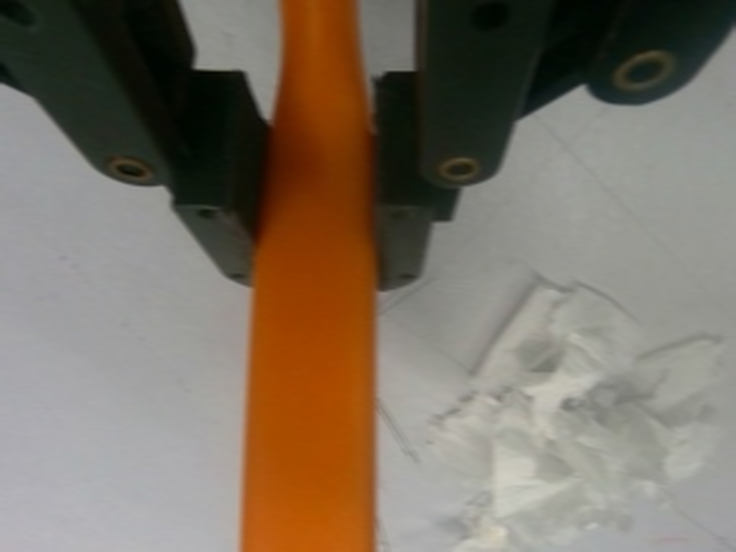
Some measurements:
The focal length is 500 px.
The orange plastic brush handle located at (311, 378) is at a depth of 81 mm.
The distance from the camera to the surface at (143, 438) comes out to 236 mm.
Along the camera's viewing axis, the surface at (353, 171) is 89 mm out.
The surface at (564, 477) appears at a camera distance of 229 mm.
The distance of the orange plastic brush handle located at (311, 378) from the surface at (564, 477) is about 194 mm.
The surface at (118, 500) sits 259 mm from the camera.
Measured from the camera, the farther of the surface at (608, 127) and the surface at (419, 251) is the surface at (608, 127).
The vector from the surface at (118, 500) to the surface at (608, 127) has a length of 284 mm.
